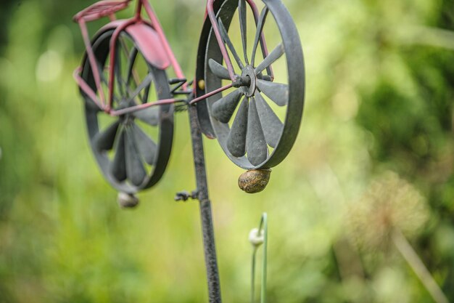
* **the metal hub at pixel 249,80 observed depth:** 63.3 cm
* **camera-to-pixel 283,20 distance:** 57.7 cm
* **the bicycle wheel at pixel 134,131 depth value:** 80.9 cm
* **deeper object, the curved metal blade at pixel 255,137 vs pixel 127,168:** pixel 127,168
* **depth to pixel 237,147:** 65.2 cm
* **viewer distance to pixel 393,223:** 110.4 cm
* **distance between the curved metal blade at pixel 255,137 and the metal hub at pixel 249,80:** 4.7 cm
